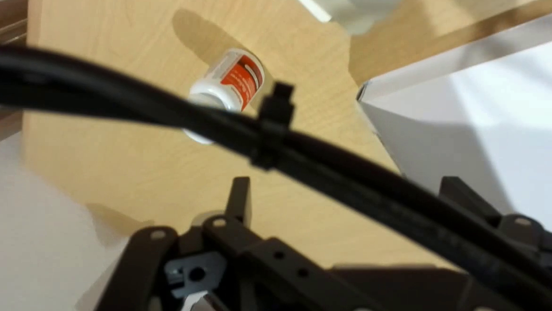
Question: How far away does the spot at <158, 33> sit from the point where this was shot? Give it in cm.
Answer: approx. 38.0cm

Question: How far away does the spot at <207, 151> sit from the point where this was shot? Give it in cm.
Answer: approx. 50.9cm

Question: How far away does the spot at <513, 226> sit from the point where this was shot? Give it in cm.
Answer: approx. 11.4cm

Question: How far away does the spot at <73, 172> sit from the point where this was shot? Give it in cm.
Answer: approx. 81.5cm

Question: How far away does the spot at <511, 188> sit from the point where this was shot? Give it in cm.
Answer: approx. 30.7cm

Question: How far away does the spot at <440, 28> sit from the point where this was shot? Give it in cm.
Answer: approx. 25.1cm

